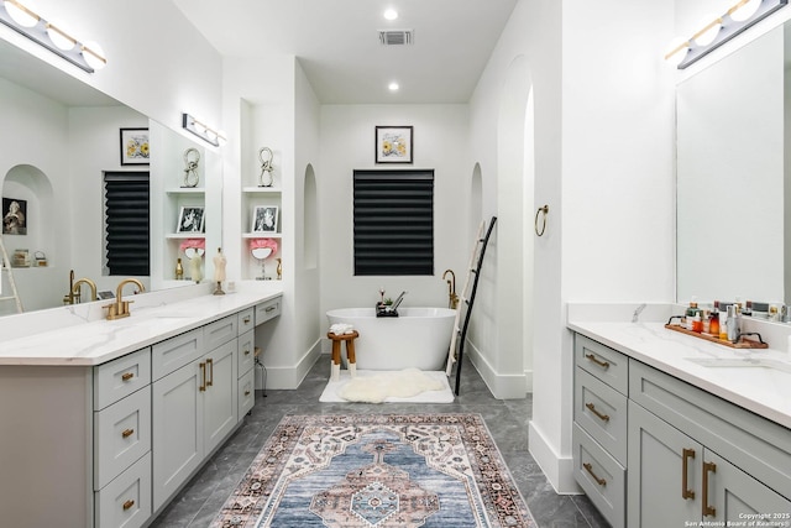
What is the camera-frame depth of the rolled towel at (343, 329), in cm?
392.4
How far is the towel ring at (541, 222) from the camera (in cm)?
234.0
